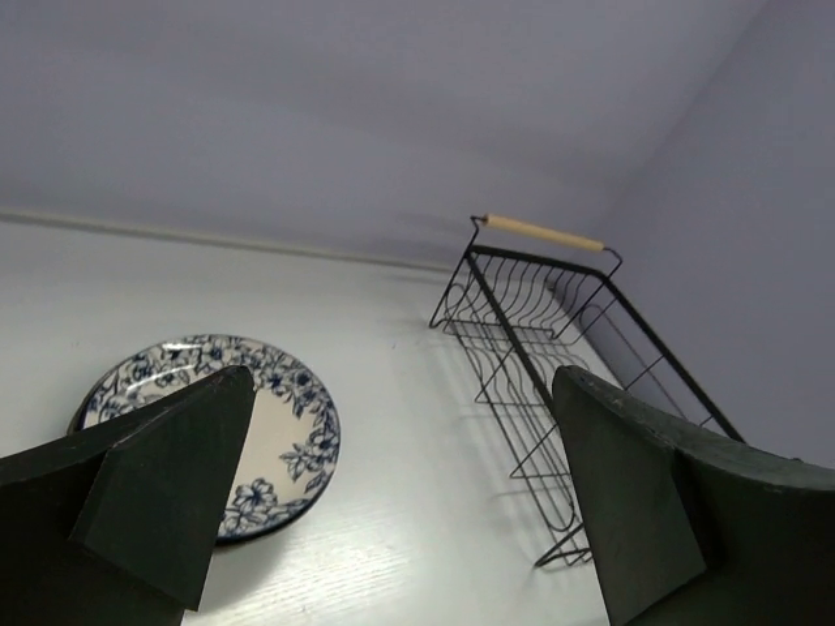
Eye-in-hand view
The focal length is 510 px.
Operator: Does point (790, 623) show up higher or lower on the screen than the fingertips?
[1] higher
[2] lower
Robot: 2
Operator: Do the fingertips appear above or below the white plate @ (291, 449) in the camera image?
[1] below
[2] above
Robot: 2
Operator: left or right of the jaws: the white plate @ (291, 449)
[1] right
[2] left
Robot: 2
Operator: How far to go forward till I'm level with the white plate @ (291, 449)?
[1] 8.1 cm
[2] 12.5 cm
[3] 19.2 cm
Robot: 2
